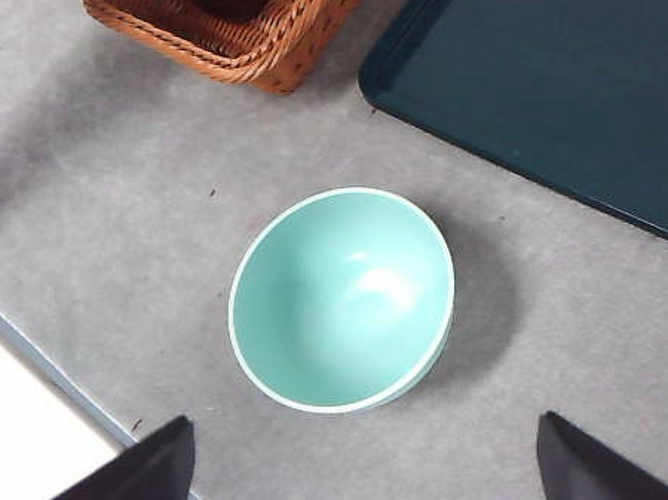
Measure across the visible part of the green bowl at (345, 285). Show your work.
Actual span ≈ 12.3 cm
Opposite edges: (230, 301), (452, 301)
Span in pixels = 452 - 230 = 222 px
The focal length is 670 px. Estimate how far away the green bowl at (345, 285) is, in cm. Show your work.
Distance from the camera = focal length · actual span / span in pixels = 670 · 12.3 / 222 = 37.1 cm
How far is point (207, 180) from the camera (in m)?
0.462
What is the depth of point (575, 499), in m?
0.103
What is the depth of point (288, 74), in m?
0.445
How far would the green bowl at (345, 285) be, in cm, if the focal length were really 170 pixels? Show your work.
Distance from the camera = focal length · actual span / span in pixels = 170 · 12.3 / 222 = 9.4 cm
